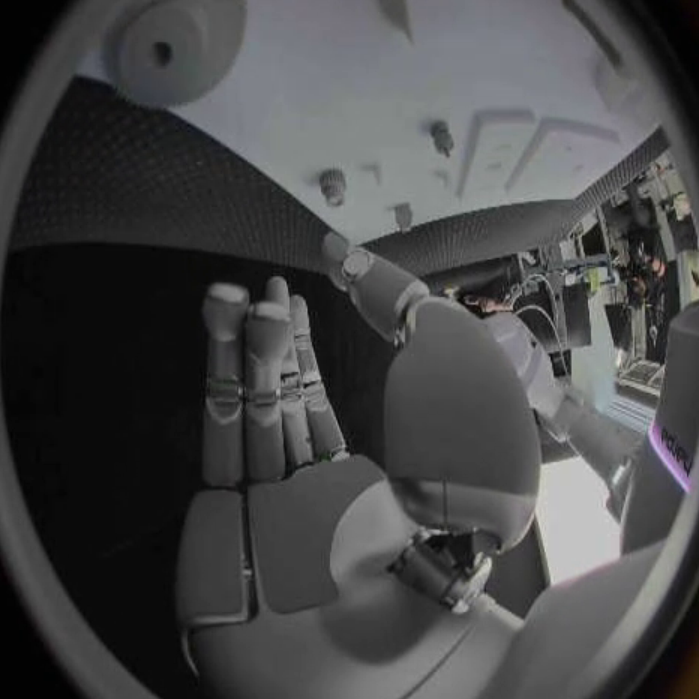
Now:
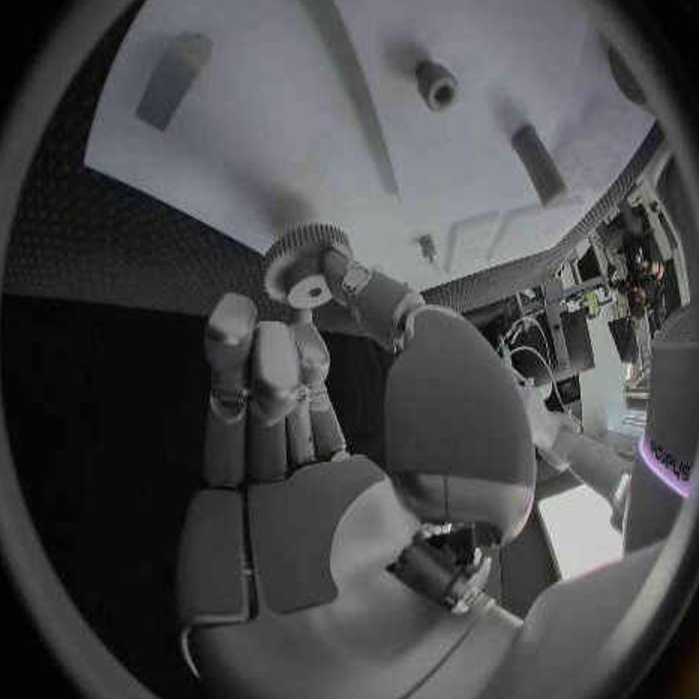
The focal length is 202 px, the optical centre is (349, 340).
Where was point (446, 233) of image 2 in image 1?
[466, 132]
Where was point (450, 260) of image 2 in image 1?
[465, 179]
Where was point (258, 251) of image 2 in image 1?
[205, 126]
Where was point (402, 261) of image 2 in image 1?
[406, 166]
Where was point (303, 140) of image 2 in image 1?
out of view
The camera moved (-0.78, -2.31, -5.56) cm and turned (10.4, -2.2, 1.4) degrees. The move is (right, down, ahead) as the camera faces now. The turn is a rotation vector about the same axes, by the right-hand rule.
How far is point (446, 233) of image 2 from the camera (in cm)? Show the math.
In image 1: (466, 132)
Lens distortion: too large to triangulate
Depth by eye ≈ 17.9 cm
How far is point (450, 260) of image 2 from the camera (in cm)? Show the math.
In image 1: (465, 179)
Lens distortion: too large to triangulate
Depth by eye ≈ 23.4 cm
